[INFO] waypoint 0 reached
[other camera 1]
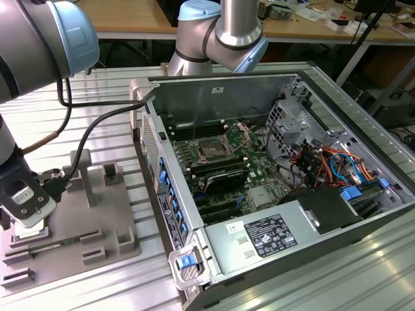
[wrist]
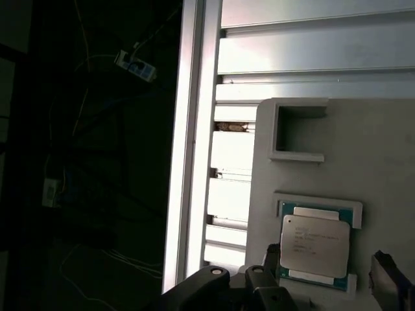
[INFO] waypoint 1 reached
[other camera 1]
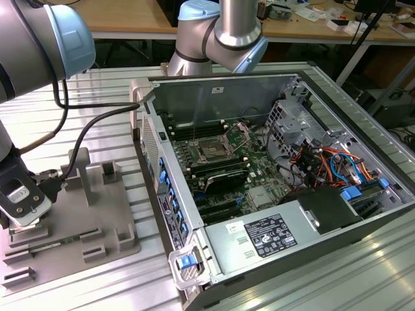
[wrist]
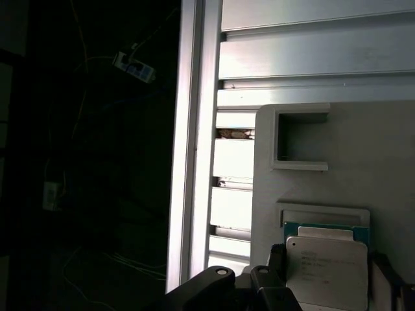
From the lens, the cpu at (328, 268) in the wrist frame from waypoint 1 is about 16 centimetres away.
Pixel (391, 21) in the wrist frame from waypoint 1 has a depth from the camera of 15 centimetres.
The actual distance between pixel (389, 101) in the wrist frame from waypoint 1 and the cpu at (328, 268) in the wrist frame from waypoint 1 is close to 10 centimetres.
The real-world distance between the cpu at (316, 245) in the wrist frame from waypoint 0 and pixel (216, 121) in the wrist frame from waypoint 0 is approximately 11 centimetres.
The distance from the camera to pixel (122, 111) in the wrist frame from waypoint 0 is 115 centimetres.
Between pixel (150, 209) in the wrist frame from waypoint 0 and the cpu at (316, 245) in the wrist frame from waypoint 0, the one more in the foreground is the cpu at (316, 245) in the wrist frame from waypoint 0.
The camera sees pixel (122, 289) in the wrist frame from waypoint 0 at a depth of 115 centimetres.
